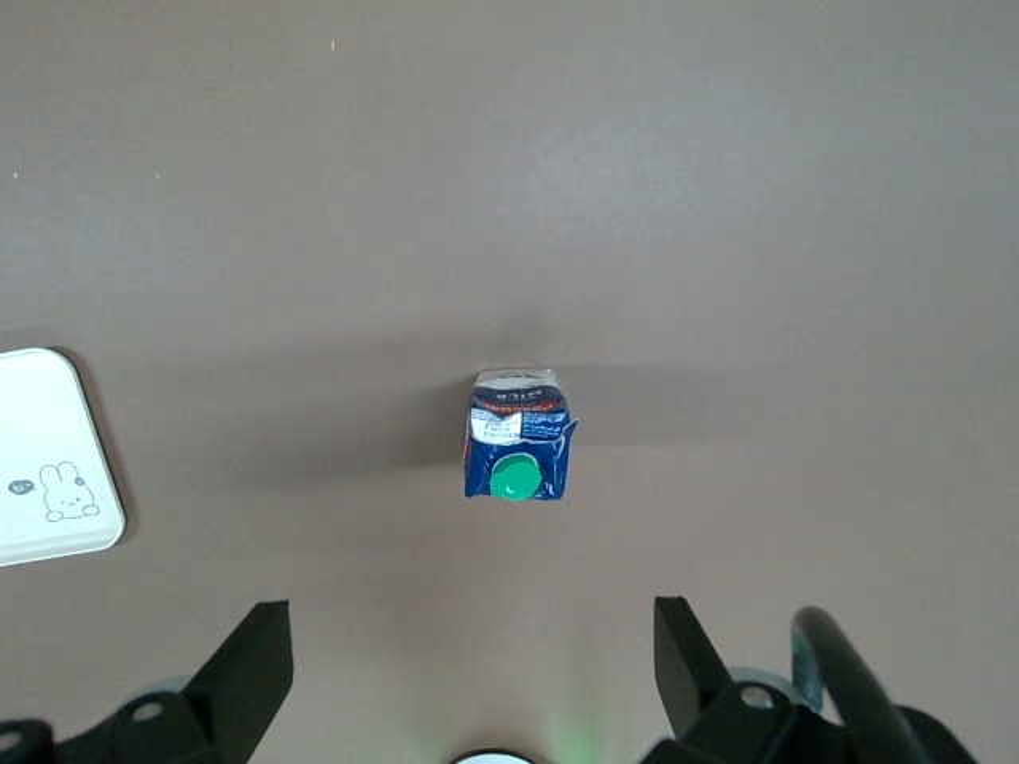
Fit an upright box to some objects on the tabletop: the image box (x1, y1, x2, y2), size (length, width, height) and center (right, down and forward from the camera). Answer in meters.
blue milk carton: [463, 369, 576, 501]; [0.070, 0.067, 0.207]; [0.008, 0.028, 0.506] m

